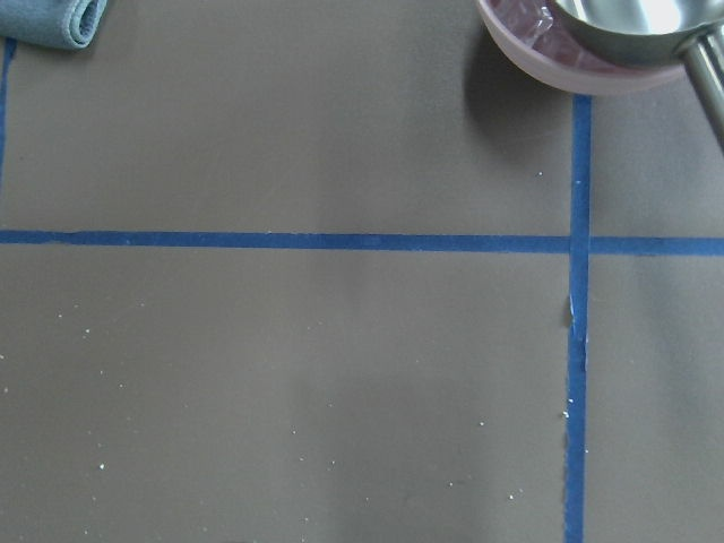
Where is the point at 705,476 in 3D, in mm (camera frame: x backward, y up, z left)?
(-279, -111, -183)

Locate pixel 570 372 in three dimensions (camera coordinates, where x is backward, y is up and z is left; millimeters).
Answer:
(-295, -58, -117)

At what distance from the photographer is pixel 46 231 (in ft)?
1.210

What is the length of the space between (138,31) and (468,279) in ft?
0.941

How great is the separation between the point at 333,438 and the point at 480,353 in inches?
4.05

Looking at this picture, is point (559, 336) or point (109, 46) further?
point (109, 46)

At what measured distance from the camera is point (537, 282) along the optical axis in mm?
302

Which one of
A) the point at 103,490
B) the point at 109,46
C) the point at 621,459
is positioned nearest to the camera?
the point at 621,459

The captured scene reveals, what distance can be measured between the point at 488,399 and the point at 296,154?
0.192m

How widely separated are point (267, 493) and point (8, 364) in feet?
0.682

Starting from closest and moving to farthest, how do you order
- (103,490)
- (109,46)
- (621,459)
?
(621,459), (103,490), (109,46)

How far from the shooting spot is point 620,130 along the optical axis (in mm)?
300

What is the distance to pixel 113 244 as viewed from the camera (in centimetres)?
35.8

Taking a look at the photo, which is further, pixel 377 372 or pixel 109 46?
pixel 109 46

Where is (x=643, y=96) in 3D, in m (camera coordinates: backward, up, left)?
(-0.299, 0.099, -0.160)

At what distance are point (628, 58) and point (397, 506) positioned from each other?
0.261 m

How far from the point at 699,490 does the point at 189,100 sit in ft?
1.267

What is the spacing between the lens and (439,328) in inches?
12.25

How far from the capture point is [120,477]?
1.127 ft

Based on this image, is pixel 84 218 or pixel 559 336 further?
pixel 84 218

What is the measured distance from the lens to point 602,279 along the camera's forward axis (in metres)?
0.296

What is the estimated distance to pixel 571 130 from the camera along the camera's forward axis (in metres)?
0.306

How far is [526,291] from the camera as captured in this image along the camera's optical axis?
11.93 inches
